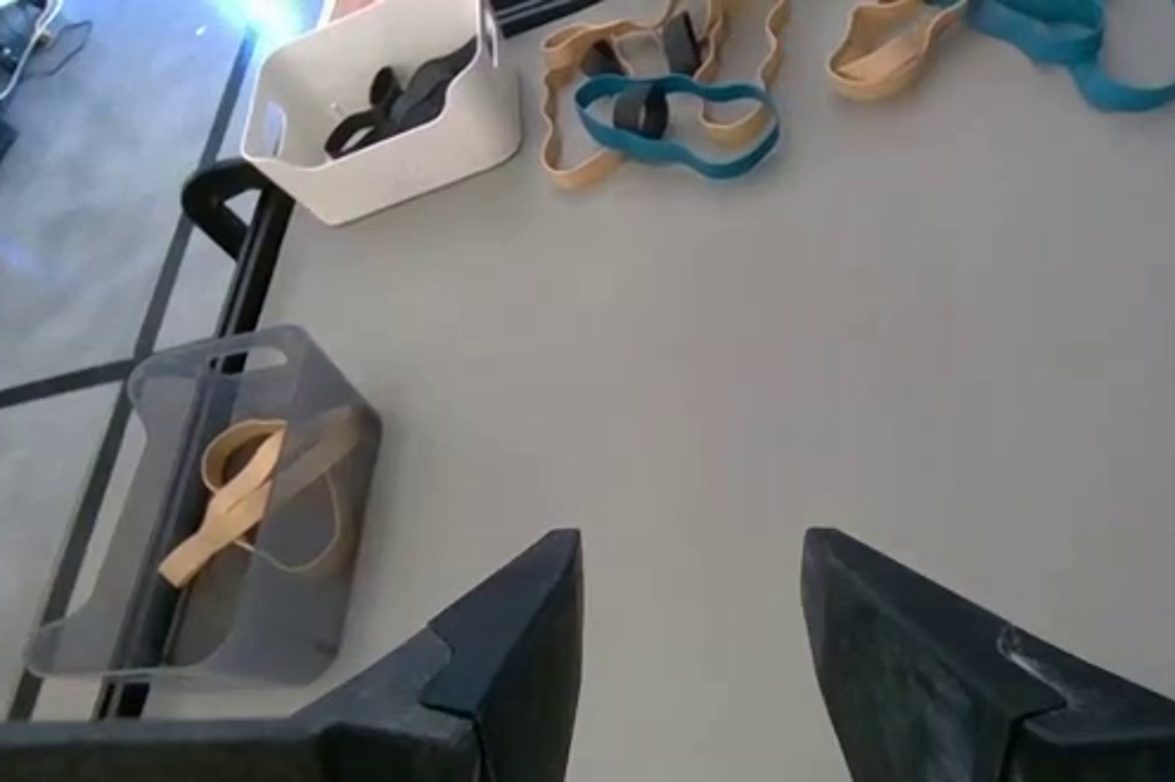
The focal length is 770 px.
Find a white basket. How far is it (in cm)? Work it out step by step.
Position in the image: (320, 69)
Edges: (244, 157), (498, 59)
Size in the image = √((498 - 244)² + (157 - 59)²) = 272 px
True size ≈ 20.3 cm
Distance from the camera = focal length × true size / size in the image = 770 × 20.3 / 272 = 57.5 cm
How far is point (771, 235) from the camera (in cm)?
45.6
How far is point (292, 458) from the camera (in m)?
0.414
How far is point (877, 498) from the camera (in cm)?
36.3
